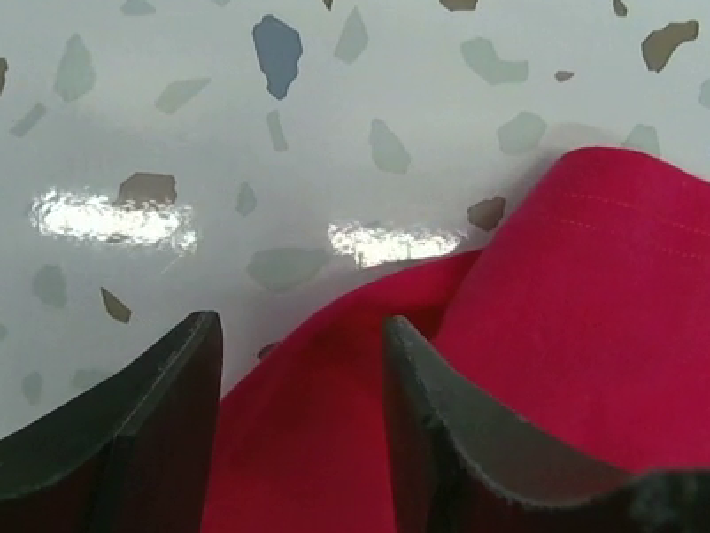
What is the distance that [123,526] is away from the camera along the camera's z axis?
0.08 m

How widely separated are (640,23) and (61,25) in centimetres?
15.6

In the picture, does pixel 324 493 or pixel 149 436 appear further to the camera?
pixel 324 493

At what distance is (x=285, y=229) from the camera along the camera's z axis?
0.593 ft

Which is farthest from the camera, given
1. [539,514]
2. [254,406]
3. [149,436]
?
[254,406]

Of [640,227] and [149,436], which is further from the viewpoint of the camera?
[640,227]

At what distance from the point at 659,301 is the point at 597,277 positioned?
1.9 cm

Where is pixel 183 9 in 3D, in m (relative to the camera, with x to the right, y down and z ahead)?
(-0.045, -0.067, 0.174)

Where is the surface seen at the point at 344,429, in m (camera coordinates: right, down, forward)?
(-0.003, 0.041, 0.177)

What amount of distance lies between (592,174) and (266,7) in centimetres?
9.5

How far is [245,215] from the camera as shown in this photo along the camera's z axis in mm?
179

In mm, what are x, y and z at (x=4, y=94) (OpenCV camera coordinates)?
(-90, -44, 171)

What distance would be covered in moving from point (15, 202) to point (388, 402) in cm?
11.1

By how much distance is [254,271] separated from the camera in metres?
0.18

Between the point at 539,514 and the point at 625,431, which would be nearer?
the point at 539,514

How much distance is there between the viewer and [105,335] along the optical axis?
0.18 meters

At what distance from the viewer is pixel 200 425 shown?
0.405 ft

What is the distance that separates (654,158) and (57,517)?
0.17m

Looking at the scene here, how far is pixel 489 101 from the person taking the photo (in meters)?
0.18

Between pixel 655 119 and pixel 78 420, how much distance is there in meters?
0.17

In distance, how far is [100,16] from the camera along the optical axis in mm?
172

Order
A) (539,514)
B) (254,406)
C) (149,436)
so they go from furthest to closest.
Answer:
(254,406) → (149,436) → (539,514)

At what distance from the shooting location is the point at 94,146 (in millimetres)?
174
